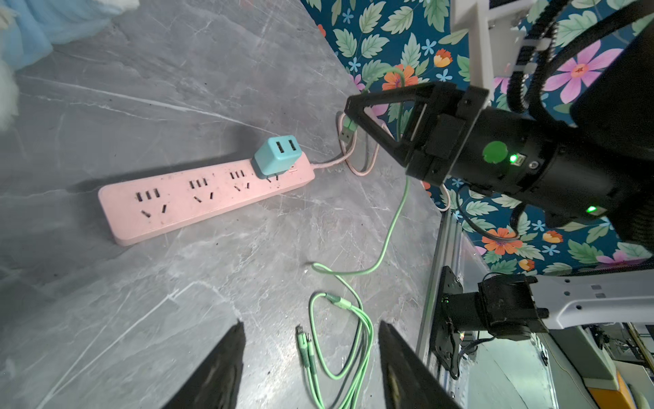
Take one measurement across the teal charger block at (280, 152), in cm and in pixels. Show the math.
Real size ≈ 5.6 cm
Edge pixels: (253, 166), (298, 144)
Size in pixels = √((298 − 253)² + (166 − 144)²) = 50 px
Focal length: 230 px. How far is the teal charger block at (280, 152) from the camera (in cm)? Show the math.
Depth = focal length × real size / size in pixels = 230 × 5.6 / 50 = 25.8 cm
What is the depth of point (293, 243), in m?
0.301
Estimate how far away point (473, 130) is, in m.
0.163
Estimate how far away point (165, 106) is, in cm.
25.8
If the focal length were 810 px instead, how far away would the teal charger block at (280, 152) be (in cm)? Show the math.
Depth = focal length × real size / size in pixels = 810 × 5.6 / 50 = 90.7 cm
